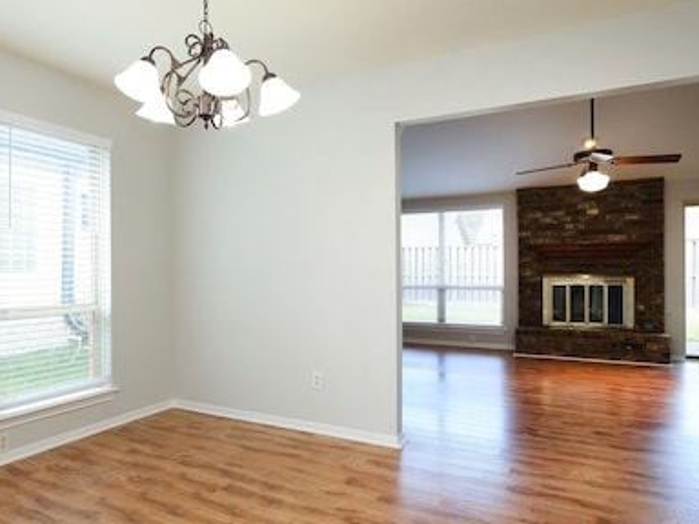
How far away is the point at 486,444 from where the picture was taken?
3.82 metres

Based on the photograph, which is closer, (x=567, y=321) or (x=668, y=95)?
(x=668, y=95)

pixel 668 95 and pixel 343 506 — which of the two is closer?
pixel 343 506

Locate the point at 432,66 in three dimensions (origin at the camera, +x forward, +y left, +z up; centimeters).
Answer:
(365, -52, 133)

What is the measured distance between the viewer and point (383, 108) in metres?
3.75

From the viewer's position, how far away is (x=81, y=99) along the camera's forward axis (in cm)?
351

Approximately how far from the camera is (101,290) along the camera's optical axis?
12.2 feet

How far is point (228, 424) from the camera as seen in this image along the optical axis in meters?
3.98

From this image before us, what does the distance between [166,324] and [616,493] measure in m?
3.40

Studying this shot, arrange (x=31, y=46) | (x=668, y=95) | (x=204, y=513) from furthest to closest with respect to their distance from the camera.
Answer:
(x=668, y=95) → (x=31, y=46) → (x=204, y=513)

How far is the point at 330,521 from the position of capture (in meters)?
2.50

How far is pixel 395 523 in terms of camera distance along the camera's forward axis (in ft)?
8.34

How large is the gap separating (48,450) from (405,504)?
2380 mm

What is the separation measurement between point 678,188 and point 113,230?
299 inches

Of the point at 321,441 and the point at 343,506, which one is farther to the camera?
the point at 321,441

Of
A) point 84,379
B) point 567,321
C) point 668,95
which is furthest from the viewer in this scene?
point 567,321

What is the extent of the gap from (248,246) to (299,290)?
23.3 inches

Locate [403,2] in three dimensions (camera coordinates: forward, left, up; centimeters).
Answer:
(285, -26, 139)

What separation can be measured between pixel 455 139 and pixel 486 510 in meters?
4.37

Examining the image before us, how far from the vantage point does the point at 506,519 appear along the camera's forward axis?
2667mm

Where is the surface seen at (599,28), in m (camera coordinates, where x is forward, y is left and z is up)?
(3.29, -1.39, 1.34)

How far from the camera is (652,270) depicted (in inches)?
315

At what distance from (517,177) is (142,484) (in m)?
6.73
